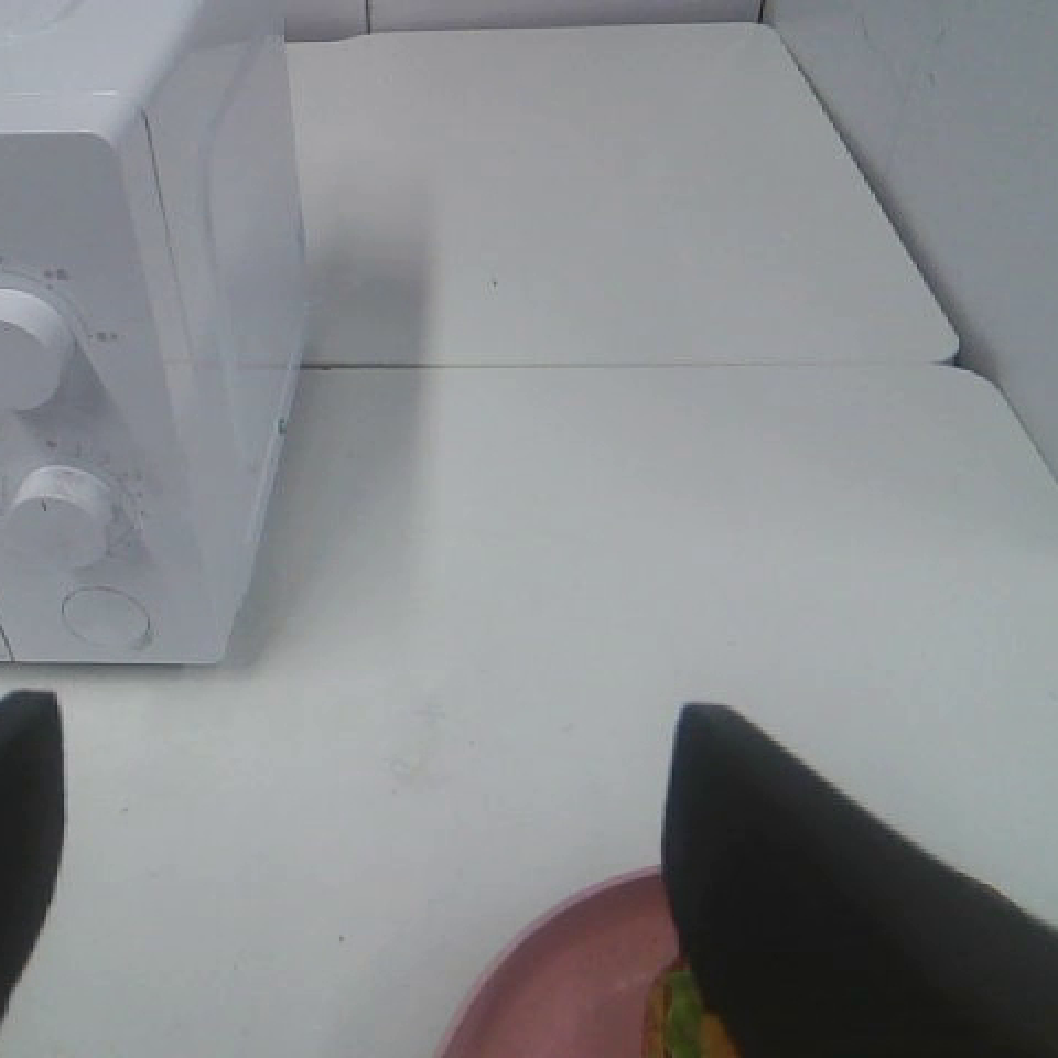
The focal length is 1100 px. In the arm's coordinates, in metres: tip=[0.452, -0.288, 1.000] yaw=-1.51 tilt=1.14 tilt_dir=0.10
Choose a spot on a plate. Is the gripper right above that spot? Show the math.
Plate: pixel (552, 979)
Where the gripper would land: below the image
Offset right in the image ≈ 0.041 m
Offset up in the image ≈ 0.076 m
Image right, in the arm's axes = (cos(yaw), sin(yaw)) = (cos(-1.51), sin(-1.51)) = (0.061, -0.998)
Image up, in the arm's axes = (-sin(yaw), cos(yaw)) = (0.998, 0.061)
Move = offset right · image right + offset up · image up = 0.041 · (0.061, -0.998) + 0.076 · (0.998, 0.061) = (0.078, -0.036) m
Goal = tip + move = (0.452, -0.288) + (0.078, -0.036) = (0.530, -0.324) m
Distance to move = √(0.078² + (-0.036)²) = 0.086 m
Lined up (within 0.02 m)? 0.086 ≥ 0.02, so no
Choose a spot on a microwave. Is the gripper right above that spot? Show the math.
Microwave: pixel (188, 331)
Where the gripper would land: below the image
Offset right in the image ≈ -0.073 m
Offset up in the image ≈ 0.260 m
Image right, in the arm's axes = (cos(yaw), sin(yaw)) = (cos(-1.51), sin(-1.51)) = (0.061, -0.998)
Image up, in the arm's axes = (-sin(yaw), cos(yaw)) = (0.998, 0.061)
Move = offset right · image right + offset up · image up = -0.073 · (0.061, -0.998) + 0.260 · (0.998, 0.061) = (0.255, 0.089) m
Goal = tip + move = (0.452, -0.288) + (0.255, 0.089) = (0.707, -0.199) m
Distance to move = √(0.255² + 0.089²) = 0.270 m
Lined up (within 0.02 m)? 0.270 ≥ 0.02, so no
